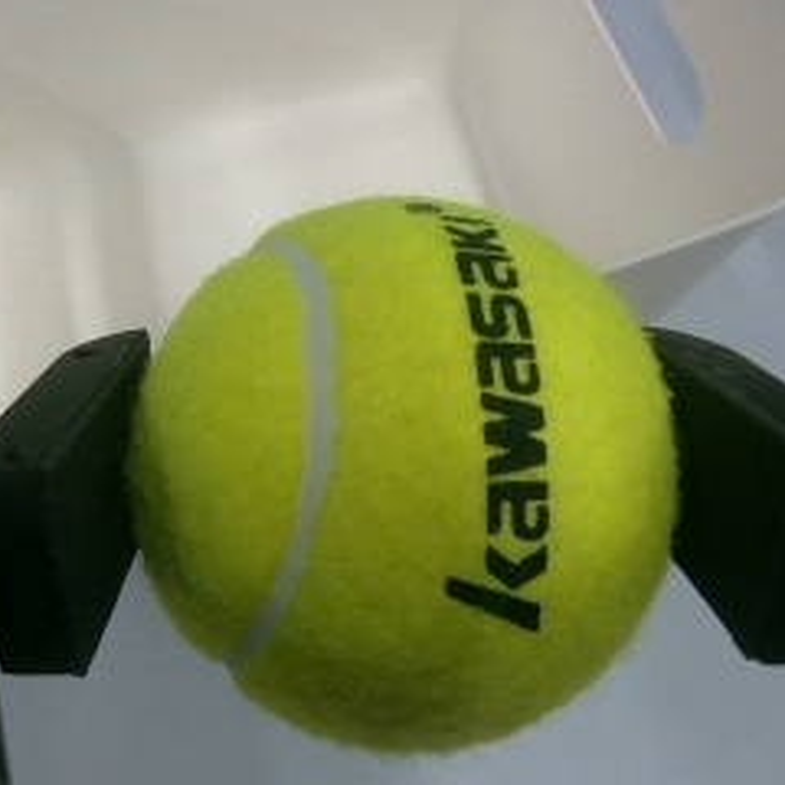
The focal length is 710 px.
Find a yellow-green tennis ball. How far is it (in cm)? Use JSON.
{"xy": [403, 459], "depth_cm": 7.0}
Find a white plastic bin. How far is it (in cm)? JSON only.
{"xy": [47, 152], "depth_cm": 29.5}
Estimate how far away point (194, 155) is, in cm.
31.0
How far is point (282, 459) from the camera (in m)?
0.073
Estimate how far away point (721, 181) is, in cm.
18.5
